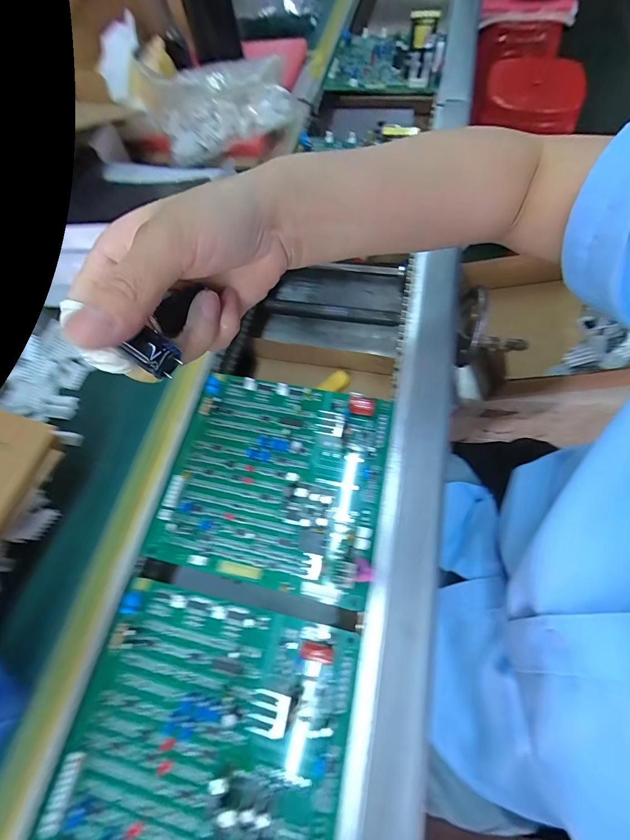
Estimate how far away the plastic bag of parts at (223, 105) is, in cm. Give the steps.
Endpoints: (138, 100), (293, 100)
Actual size ≈ 20.8 cm
Size in the image = 293 - 138 = 155 px
Focal length ≈ 340 px
Distance = focal length · actual size / size in the image = 340 · 20.8 / 155 = 45.6 cm
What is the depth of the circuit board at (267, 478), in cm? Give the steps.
Endpoints: (175, 460), (378, 511)
Actual size ≈ 18.1 cm
Size in the image = √((378 - 175)² + (511 - 460)²) = 209 px
Distance = focal length · actual size / size in the image = 340 · 18.1 / 209 = 29.4 cm
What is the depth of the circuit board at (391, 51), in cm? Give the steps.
Endpoints: (335, 52), (444, 52)
Actual size ≈ 18.3 cm
Size in the image = 444 - 335 = 109 px
Distance = focal length · actual size / size in the image = 340 · 18.3 / 109 = 57.1 cm
